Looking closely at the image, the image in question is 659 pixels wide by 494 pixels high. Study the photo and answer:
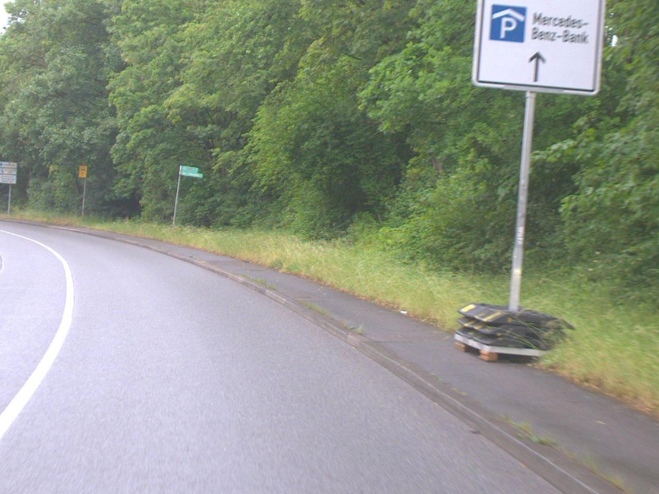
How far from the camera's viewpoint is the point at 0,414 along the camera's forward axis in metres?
12.8

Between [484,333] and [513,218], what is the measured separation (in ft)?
43.7

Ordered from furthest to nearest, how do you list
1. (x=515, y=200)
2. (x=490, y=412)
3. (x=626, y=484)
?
(x=515, y=200) > (x=490, y=412) > (x=626, y=484)

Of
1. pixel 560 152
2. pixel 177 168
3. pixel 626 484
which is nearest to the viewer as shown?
pixel 626 484

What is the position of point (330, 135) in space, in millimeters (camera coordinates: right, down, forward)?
(21, -2955, 46835)

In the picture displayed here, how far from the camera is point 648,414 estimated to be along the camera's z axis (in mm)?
12782

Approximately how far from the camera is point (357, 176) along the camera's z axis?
50316 millimetres

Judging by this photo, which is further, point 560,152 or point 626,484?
point 560,152

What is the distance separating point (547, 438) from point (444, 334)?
8843mm

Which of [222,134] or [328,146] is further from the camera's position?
[222,134]

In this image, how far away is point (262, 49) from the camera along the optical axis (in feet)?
140

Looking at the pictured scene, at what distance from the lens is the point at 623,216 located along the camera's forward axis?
25.8 m

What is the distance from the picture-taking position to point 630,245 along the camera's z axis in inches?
1009

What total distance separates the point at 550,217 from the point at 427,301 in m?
5.60

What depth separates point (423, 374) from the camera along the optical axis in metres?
15.3

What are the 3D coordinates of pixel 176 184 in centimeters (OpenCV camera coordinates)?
(-670, -271, 7680)

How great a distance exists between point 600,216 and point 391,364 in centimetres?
903

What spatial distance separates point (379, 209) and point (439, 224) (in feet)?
32.5

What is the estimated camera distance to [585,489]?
931 centimetres

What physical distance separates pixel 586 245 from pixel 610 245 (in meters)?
0.35

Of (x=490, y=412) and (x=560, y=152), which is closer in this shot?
(x=490, y=412)

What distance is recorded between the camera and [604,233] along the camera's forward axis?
2598cm

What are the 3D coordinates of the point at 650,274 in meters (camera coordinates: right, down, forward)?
(4.35, 0.37, 24.04)
